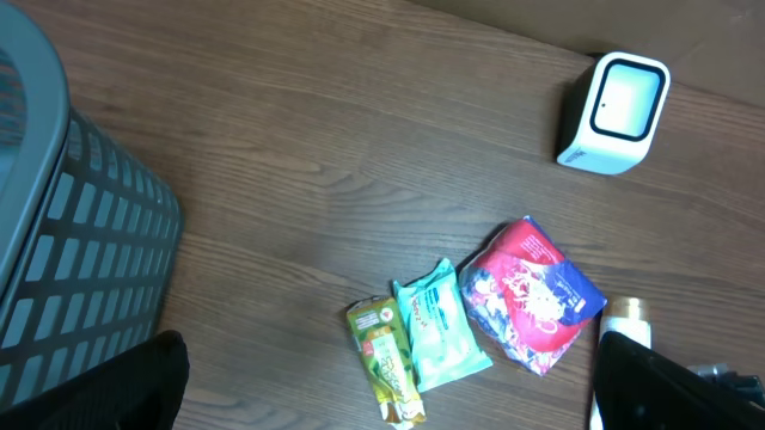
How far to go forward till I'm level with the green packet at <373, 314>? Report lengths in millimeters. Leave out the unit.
257
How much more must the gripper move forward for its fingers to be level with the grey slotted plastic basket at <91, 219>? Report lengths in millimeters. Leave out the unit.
154
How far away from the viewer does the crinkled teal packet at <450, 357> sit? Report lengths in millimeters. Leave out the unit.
431
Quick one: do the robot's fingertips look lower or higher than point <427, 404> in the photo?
higher
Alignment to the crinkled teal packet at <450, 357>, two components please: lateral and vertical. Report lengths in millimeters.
right 73, down 259
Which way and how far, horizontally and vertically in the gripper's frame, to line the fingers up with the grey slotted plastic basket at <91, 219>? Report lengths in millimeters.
left 192, down 40
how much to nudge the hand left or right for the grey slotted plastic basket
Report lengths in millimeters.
left 192
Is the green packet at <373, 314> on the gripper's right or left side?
left
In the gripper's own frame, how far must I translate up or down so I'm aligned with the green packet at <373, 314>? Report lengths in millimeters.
down 205
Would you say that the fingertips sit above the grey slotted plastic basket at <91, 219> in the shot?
no
